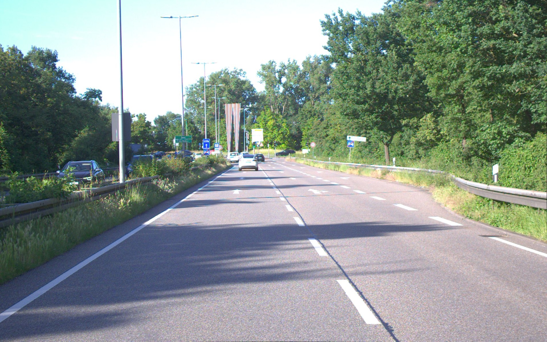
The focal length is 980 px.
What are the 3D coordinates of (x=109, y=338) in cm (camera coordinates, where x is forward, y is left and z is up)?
(804, 134, -140)

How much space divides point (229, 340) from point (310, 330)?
808 mm

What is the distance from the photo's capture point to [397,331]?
28.5 feet

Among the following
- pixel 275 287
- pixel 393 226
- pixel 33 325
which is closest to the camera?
pixel 33 325

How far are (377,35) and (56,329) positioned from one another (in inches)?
2341

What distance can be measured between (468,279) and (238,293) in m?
3.07

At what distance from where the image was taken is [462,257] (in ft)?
47.0

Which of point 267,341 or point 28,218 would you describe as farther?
point 28,218

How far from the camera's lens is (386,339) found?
316 inches

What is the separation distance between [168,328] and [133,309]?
3.58 feet

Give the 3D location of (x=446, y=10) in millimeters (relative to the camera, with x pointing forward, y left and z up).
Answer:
(36765, -6564, 5875)

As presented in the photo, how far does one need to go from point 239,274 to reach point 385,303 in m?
2.78

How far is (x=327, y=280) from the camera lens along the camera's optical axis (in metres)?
11.8

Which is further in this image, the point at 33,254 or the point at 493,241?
the point at 493,241

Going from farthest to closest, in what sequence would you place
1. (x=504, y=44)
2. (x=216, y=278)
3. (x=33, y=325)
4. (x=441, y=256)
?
1. (x=504, y=44)
2. (x=441, y=256)
3. (x=216, y=278)
4. (x=33, y=325)

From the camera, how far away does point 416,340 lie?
808 centimetres

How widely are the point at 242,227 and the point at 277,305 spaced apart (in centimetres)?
1029

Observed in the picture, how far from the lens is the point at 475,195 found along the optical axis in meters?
26.4

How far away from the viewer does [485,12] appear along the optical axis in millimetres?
35539

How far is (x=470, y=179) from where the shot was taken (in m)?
27.8

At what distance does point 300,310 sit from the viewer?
946cm

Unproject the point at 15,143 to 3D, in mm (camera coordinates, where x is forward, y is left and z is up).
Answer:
(68963, 18095, 1682)

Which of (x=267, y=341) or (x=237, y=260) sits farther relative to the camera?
(x=237, y=260)
